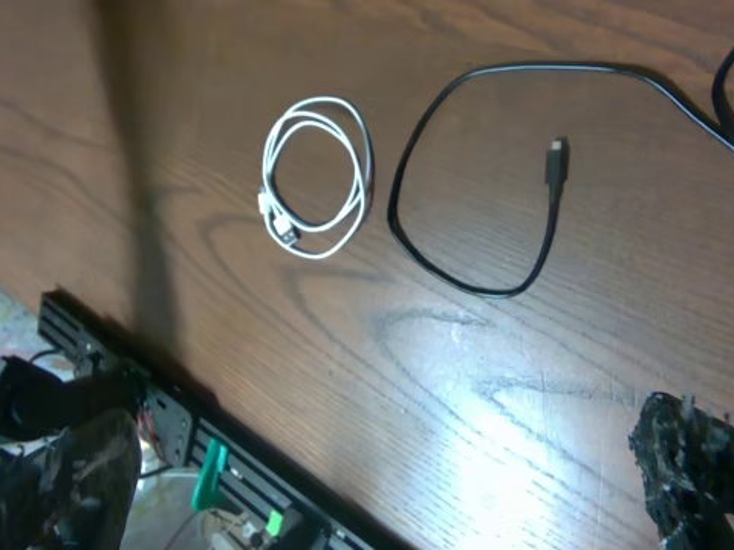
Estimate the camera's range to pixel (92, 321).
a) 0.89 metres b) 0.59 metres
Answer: b) 0.59 metres
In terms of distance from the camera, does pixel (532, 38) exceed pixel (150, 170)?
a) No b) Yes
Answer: a) No
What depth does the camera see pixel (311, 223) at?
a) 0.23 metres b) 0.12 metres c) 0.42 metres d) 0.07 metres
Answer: c) 0.42 metres
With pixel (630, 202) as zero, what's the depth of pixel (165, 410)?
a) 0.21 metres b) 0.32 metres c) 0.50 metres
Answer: a) 0.21 metres
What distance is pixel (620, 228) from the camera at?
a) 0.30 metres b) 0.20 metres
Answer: a) 0.30 metres
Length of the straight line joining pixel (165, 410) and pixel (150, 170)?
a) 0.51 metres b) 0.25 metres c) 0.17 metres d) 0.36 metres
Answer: b) 0.25 metres
